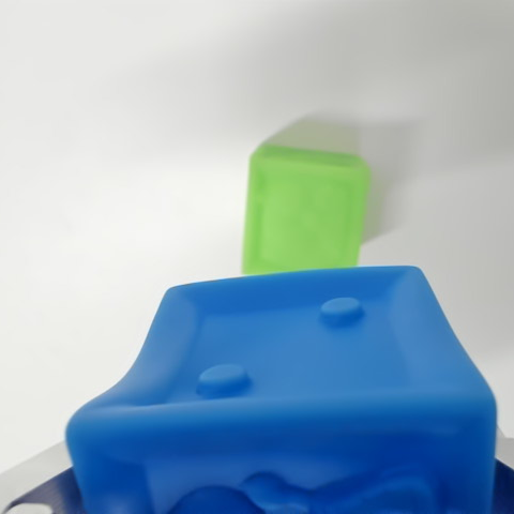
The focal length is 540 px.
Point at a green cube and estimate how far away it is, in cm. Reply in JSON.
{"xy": [306, 193], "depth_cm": 23.8}
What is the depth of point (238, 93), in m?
0.275
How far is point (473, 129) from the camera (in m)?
0.279
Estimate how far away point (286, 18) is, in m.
0.265
